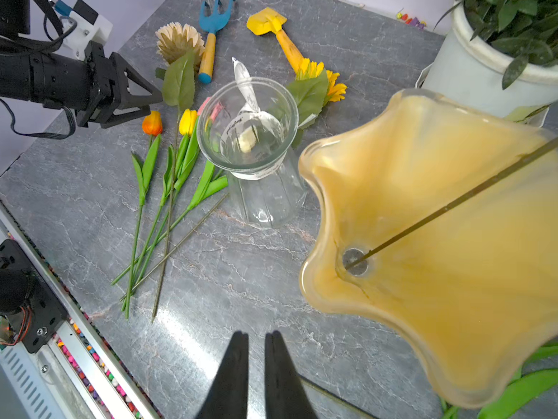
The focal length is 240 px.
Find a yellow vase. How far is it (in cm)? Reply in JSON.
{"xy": [448, 224], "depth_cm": 17.5}
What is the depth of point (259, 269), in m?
0.35
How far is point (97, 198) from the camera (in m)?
0.45
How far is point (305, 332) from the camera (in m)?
0.32
